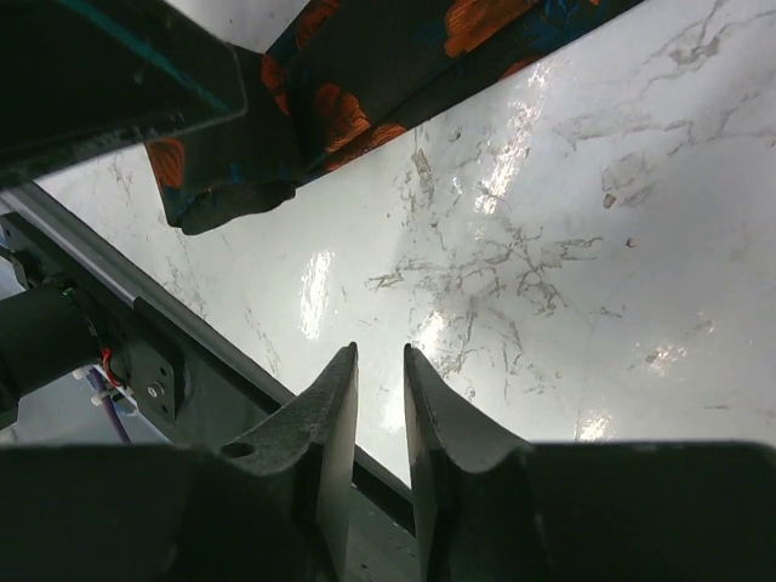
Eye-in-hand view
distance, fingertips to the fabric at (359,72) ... 0.085 metres
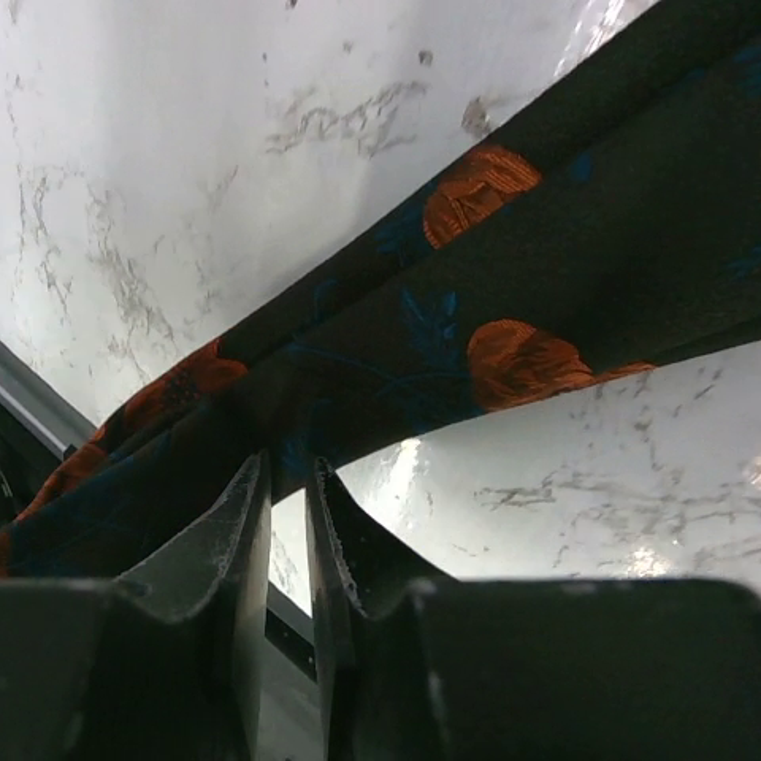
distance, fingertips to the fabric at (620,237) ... 0.087 metres
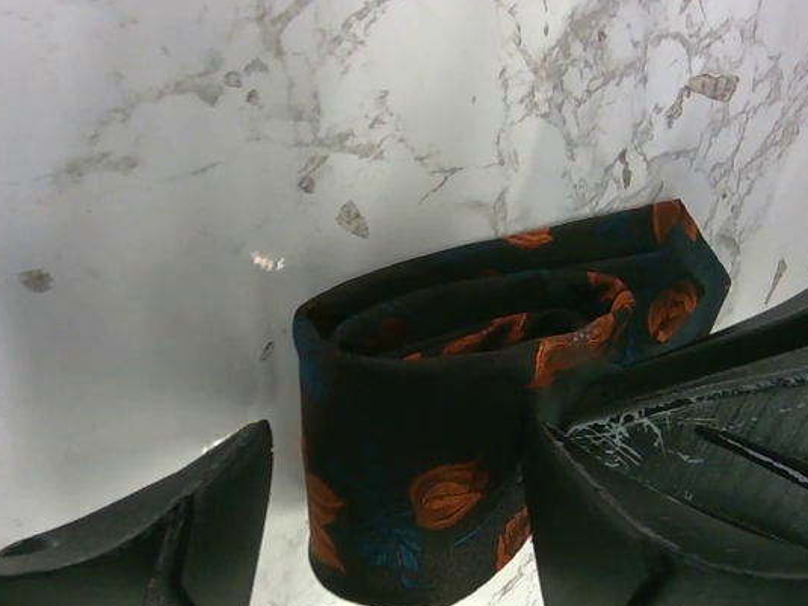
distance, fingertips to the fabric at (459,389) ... 0.027 metres
